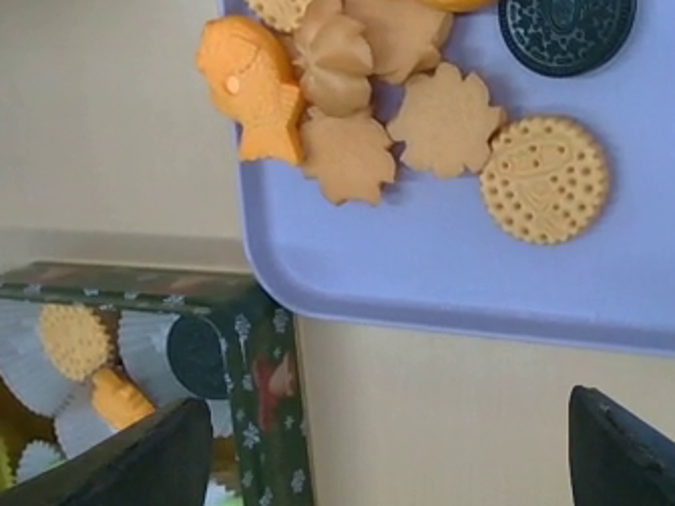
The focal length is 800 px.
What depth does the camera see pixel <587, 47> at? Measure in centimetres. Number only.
26.1
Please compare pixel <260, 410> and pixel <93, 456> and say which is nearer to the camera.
pixel <93, 456>
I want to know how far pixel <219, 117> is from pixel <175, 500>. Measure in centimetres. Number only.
24.9
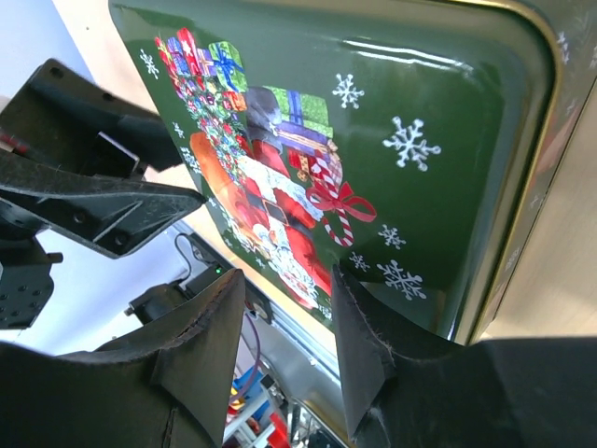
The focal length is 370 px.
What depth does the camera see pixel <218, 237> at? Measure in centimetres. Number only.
53.7
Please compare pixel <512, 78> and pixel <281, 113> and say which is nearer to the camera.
pixel <512, 78>
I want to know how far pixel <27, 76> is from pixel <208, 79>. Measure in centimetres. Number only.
54.1
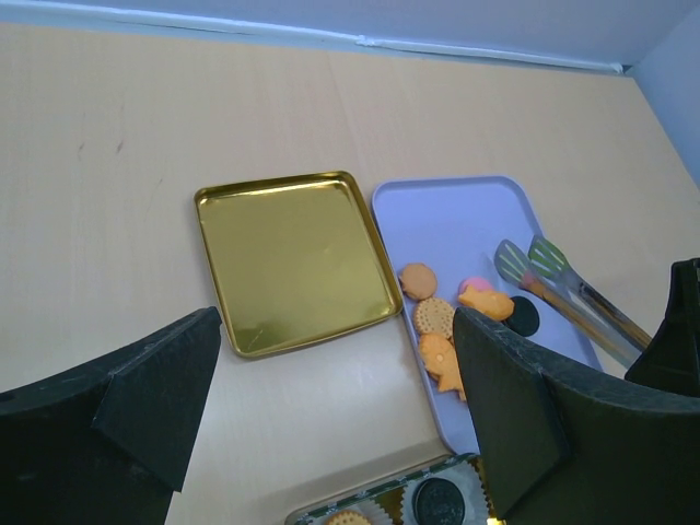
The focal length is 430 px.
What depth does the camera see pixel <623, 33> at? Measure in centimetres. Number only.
72.4
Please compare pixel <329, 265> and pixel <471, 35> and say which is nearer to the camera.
pixel <329, 265>
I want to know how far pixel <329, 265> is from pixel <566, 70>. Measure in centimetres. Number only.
60.6
